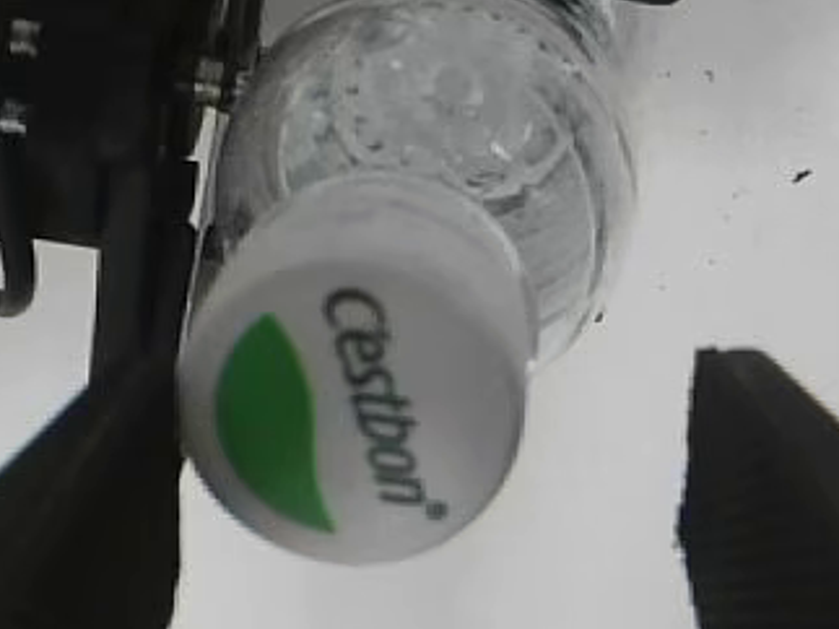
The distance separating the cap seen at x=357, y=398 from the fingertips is 1.2 centimeters.
